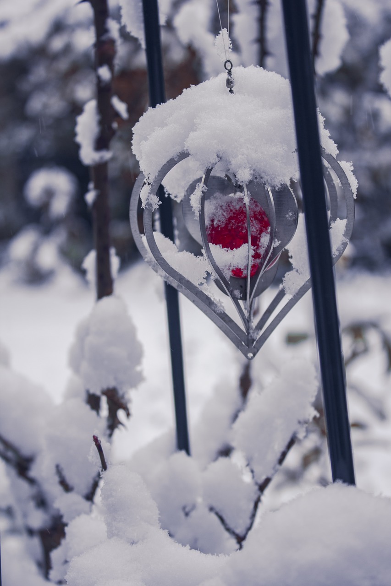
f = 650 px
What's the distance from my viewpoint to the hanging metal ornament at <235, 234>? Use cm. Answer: ~42.6 centimetres
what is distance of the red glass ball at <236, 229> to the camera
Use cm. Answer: ~42.5 centimetres
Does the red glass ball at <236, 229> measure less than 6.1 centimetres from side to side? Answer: Yes
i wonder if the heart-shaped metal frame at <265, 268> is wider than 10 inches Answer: No
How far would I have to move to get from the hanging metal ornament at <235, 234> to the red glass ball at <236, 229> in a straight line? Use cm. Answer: ~0.4 centimetres
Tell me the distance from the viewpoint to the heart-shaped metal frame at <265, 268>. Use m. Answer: ~0.440 metres
